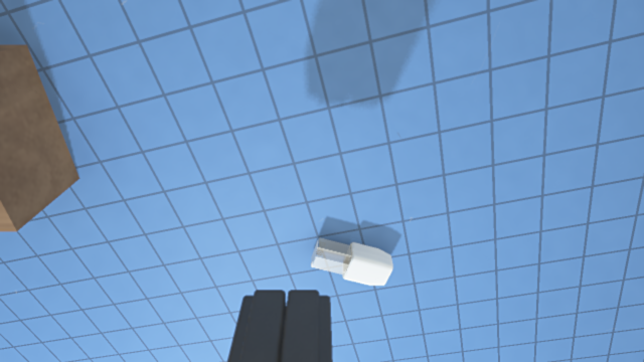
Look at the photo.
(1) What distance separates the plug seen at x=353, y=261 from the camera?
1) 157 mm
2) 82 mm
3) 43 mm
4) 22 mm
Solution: 1
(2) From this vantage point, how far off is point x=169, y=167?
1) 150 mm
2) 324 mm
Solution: 1
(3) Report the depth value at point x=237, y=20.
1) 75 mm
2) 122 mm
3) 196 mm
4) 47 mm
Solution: 2
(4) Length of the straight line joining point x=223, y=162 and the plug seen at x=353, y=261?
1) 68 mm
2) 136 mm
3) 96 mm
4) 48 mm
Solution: 1
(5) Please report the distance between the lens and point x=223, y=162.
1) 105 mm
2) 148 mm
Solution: 2
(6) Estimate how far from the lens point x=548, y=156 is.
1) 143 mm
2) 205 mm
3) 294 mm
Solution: 1
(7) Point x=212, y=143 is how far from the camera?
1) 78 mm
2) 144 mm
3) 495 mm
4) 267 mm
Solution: 2
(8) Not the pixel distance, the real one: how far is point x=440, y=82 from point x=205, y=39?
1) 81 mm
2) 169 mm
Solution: 1
